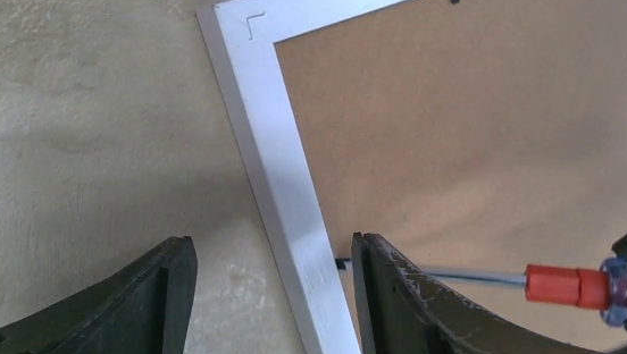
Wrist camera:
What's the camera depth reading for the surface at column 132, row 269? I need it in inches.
4 inches

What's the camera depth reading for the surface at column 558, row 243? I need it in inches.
10 inches

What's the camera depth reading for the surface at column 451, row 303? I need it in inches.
4 inches

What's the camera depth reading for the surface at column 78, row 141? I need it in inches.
5 inches

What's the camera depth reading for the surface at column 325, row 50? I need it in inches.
6 inches

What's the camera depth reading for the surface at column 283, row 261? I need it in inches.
7 inches

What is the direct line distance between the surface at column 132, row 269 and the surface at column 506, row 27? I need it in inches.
7 inches

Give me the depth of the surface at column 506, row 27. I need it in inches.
8 inches

